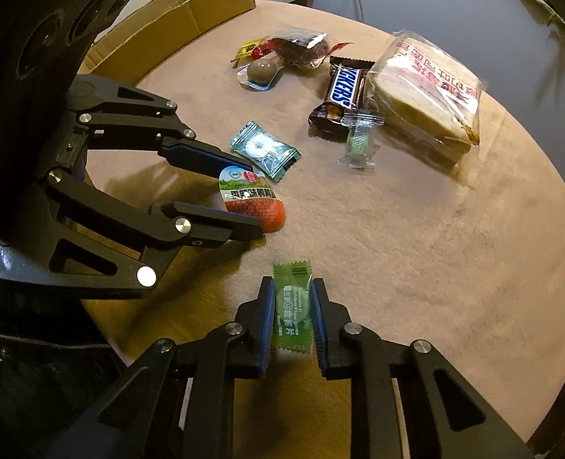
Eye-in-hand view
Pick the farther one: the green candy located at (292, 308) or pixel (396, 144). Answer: Comparing the green candy located at (292, 308) with pixel (396, 144), the object at greater depth is pixel (396, 144).
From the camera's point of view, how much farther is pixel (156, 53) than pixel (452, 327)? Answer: Pixel (156, 53) is farther from the camera than pixel (452, 327) by 7.8 centimeters.
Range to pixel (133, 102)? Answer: From where the picture was taken, pixel (133, 102) is about 8.9 centimeters away.
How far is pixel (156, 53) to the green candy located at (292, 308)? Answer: Taking depth into account, pixel (156, 53) and the green candy located at (292, 308) are 30.6 centimeters apart.
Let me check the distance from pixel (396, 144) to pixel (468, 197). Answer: Measured in 3D, the distance from pixel (396, 144) to pixel (468, 197) is 6.6 centimeters.
